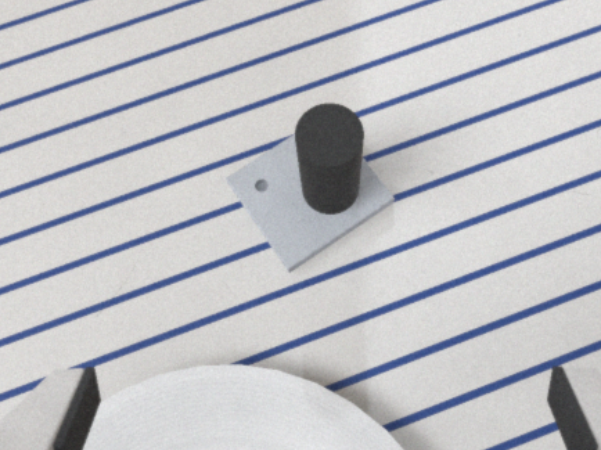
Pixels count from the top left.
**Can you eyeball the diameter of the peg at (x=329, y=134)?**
Around 2.8 centimeters

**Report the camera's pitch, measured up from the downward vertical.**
Around 17°

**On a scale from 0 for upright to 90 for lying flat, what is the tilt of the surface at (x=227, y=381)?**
Around 77°

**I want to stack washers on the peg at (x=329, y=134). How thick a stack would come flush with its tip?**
Around 6.5 centimeters

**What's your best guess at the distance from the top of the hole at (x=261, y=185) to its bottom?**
Around 0.5 centimeters

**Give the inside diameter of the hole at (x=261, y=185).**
Around 0.7 centimeters

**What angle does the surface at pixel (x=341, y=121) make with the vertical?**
Around 90°

